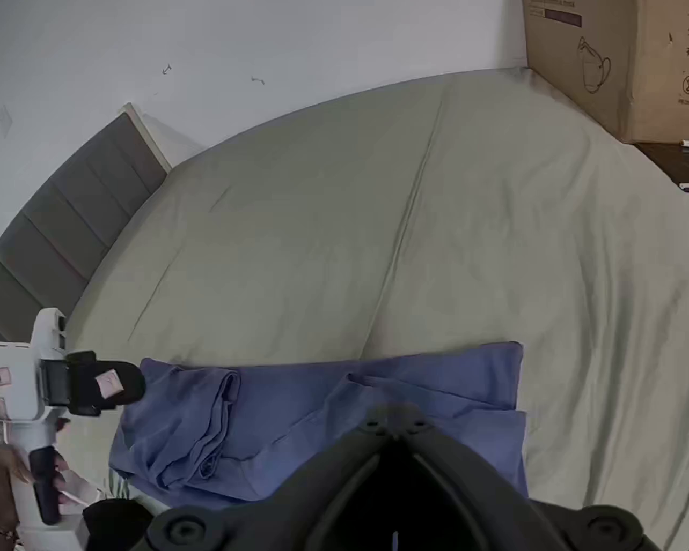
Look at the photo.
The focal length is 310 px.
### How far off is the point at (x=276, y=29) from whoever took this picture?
78.7 cm

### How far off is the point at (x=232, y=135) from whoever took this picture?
112.2 cm

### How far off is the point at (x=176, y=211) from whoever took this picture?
77.4 cm

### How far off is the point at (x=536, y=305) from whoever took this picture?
25.9 cm

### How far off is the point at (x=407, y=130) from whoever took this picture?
58.8 cm

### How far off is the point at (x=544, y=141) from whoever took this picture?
42.4 cm

